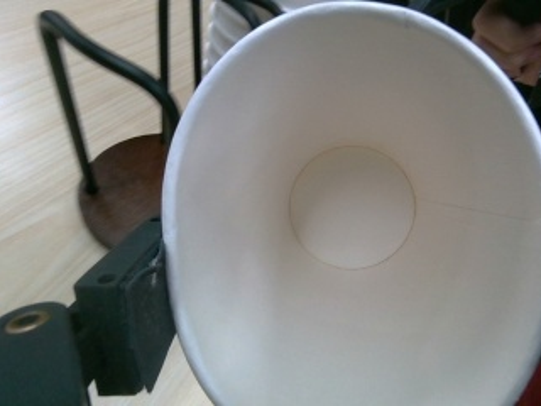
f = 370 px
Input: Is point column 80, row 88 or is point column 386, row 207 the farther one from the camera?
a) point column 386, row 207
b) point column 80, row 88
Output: b
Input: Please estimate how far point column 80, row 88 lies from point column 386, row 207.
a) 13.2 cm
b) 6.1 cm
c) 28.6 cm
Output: c
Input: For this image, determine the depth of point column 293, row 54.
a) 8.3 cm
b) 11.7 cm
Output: a
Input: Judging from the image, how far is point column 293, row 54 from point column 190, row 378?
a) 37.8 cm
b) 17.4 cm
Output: b
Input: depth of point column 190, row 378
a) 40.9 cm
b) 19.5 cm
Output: b
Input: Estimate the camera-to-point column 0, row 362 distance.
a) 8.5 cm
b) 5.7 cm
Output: b
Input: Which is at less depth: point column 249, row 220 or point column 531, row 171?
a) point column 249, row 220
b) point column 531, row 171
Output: b
